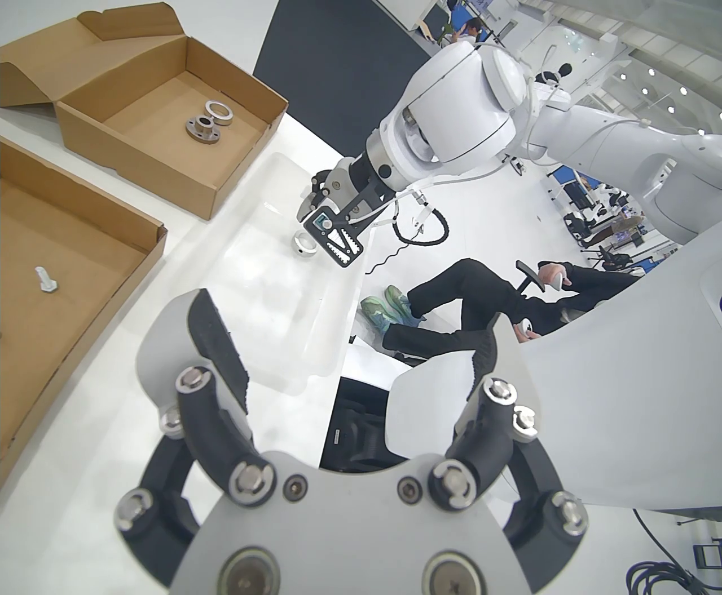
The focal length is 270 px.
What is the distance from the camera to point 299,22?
844mm

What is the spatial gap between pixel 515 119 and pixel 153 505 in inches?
15.59

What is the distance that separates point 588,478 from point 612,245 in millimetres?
6237

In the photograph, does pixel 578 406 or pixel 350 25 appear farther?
pixel 350 25

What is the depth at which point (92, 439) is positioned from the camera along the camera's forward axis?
9.63 inches

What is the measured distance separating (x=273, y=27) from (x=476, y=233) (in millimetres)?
2535

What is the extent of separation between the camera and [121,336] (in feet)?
0.96

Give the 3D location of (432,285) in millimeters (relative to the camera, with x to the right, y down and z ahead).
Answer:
(417, -81, 1396)

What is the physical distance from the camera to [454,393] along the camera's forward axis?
393 mm

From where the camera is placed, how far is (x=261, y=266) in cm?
42.8

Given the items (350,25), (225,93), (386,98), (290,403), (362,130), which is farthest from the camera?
(362,130)

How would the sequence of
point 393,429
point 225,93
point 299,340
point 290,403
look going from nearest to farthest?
point 290,403, point 299,340, point 393,429, point 225,93

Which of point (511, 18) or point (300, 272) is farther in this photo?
point (511, 18)

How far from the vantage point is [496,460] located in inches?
2.57

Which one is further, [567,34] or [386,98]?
[567,34]

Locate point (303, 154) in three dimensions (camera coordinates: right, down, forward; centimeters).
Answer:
(-10.8, -33.1, 59.8)

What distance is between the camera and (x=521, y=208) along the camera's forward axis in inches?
166.95

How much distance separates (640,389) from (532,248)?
419.4 centimetres

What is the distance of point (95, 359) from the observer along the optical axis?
27.1 centimetres

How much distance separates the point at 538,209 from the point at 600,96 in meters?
3.14

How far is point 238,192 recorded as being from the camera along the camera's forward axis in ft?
1.50

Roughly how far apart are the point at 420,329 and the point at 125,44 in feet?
4.07

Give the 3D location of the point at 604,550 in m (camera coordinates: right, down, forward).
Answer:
(1.737, 1.715, 1.597)
